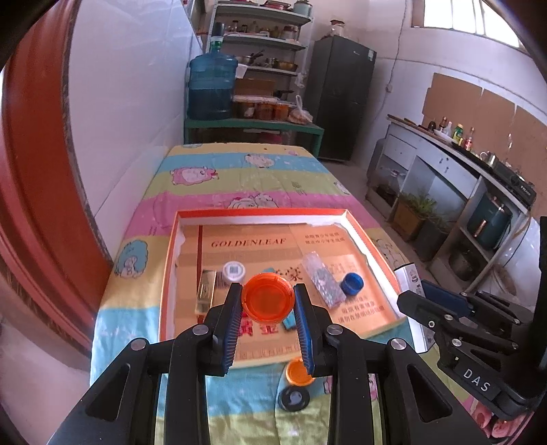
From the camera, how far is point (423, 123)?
1345 millimetres

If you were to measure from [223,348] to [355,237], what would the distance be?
12.93 inches

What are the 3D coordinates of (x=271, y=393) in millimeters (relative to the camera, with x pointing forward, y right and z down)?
(162, 2, 153)

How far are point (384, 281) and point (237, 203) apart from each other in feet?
0.949

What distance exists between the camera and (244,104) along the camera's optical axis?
3.351 ft

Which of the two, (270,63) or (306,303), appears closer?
(306,303)

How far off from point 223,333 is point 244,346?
14.5 cm

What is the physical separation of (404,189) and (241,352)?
60.06 inches

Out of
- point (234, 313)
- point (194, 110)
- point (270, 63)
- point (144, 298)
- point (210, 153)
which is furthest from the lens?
point (270, 63)

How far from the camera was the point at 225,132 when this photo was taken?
5.594ft

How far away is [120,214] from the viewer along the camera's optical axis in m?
0.286

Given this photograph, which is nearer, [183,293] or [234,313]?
[234,313]

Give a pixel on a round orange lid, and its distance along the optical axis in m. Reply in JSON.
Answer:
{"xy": [267, 297], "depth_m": 0.118}

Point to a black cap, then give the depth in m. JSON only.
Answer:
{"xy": [293, 398], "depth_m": 0.151}

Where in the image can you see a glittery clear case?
[323, 279]

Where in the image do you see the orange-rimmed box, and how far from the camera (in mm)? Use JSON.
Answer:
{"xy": [167, 274], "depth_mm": 220}

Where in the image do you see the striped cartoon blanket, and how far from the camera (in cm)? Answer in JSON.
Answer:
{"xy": [239, 178], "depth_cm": 48.3}

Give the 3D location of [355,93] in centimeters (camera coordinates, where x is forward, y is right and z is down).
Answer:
(175.4, 92.5, -151.4)

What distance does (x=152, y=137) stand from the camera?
441 mm

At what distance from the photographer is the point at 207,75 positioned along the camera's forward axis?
0.836m

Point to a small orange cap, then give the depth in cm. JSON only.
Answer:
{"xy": [299, 371], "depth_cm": 18.0}

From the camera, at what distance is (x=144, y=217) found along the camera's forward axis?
1.079 feet

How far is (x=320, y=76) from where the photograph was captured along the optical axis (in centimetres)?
165.7
